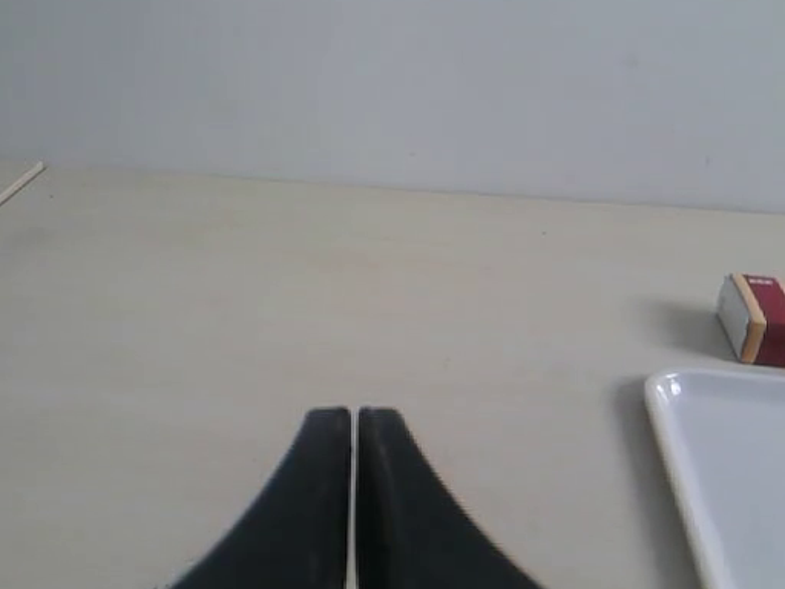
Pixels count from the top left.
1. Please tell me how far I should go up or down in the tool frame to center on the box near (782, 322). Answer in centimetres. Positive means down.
12.1
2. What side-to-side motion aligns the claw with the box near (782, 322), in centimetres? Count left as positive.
-25.4
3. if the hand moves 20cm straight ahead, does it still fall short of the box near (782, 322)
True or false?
True.
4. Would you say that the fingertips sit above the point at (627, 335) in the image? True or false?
False.
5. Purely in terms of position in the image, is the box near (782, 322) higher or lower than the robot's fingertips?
Higher.
